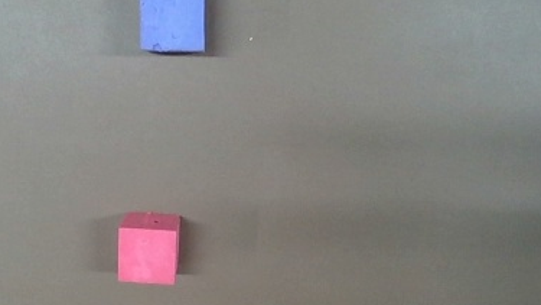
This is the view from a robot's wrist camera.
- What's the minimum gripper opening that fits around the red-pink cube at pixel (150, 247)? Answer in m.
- 0.064 m.
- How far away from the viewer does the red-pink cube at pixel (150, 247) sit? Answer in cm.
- 57.6 cm.
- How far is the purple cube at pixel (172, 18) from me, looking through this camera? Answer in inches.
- 20.9 in.
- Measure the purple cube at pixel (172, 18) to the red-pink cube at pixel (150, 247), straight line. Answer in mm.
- 229 mm.
